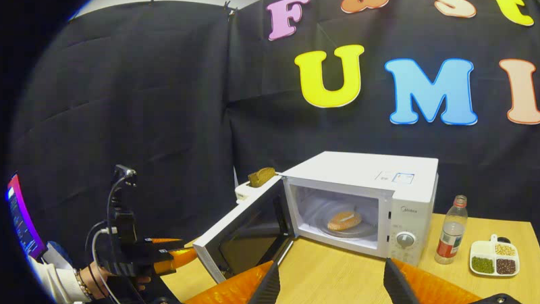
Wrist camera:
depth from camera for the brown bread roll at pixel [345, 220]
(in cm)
55.8 centimetres
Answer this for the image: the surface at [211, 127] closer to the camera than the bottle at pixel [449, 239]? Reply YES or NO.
NO
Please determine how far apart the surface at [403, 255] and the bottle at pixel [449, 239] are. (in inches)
4.9 inches
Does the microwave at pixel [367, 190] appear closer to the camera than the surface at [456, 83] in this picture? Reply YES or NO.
YES
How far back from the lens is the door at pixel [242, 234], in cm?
42.7 centimetres
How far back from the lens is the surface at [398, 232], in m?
0.367 metres
